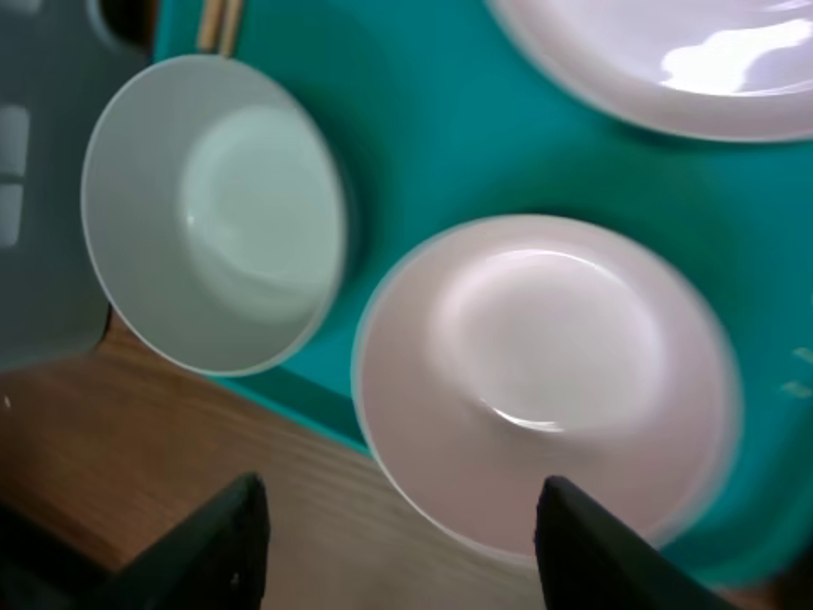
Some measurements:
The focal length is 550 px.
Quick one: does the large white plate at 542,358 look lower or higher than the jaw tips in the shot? higher
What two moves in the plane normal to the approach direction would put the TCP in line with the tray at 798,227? 5 inches to the right, 1 inch up
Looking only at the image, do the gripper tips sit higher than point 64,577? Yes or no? yes
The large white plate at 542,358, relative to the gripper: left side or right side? right
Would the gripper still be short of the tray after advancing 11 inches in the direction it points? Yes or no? no
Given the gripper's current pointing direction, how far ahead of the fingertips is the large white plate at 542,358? around 4 inches
